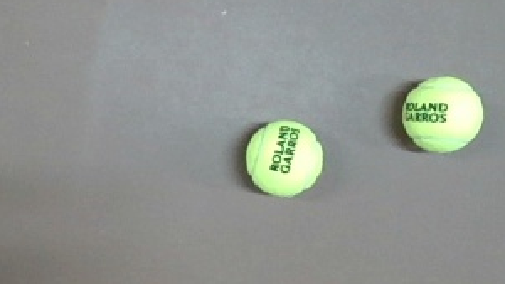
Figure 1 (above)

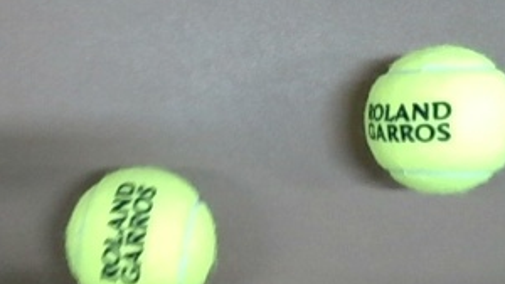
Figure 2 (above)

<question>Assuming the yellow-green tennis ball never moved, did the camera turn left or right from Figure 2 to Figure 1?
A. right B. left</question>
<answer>A.</answer>
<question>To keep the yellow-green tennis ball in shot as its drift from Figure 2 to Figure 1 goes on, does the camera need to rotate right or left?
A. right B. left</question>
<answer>B.</answer>
